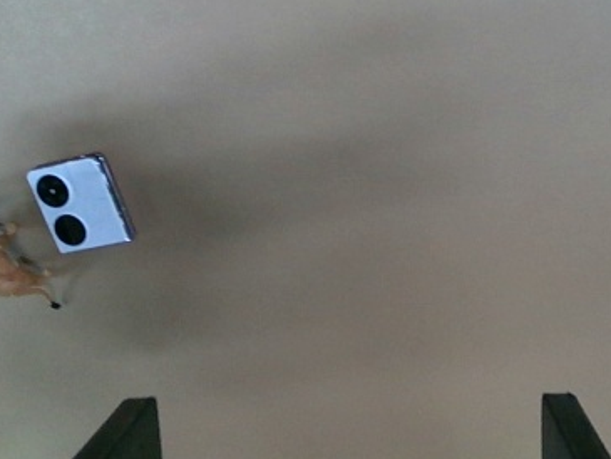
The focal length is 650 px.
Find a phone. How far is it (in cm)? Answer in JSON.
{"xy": [79, 206], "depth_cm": 58.1}
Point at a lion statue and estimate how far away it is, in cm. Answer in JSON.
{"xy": [5, 267], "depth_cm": 59.5}
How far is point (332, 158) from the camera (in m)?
0.552
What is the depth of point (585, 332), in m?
0.577
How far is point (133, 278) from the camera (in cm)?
62.2
